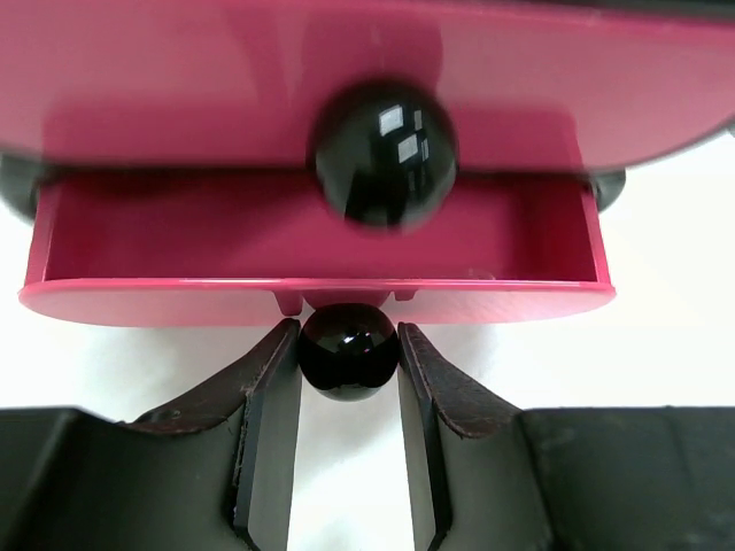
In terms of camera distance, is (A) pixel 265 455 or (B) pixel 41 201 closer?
(A) pixel 265 455

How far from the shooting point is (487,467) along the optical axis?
0.163ft

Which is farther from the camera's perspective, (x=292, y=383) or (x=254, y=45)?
(x=292, y=383)

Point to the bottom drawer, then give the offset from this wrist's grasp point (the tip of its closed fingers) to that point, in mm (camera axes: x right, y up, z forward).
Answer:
[323, 246], offset (-11, 29, 13)

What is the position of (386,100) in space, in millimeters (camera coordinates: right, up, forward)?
(3, 35, 85)

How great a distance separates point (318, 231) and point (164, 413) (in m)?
0.098

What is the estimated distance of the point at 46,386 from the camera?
0.201 meters

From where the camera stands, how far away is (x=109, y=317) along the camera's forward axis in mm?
138

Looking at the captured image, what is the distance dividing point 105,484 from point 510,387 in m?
0.220

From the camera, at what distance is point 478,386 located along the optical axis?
0.295 ft

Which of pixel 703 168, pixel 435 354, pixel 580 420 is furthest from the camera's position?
pixel 703 168

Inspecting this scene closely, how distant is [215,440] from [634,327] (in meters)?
0.262

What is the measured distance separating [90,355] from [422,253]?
0.529 ft

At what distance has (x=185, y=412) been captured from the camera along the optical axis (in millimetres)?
75

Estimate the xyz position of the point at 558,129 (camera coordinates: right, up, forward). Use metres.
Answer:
(0.047, 0.038, 0.111)

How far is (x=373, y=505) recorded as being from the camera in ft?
0.687

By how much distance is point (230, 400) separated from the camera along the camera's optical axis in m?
0.083

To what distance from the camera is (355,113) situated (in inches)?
3.39
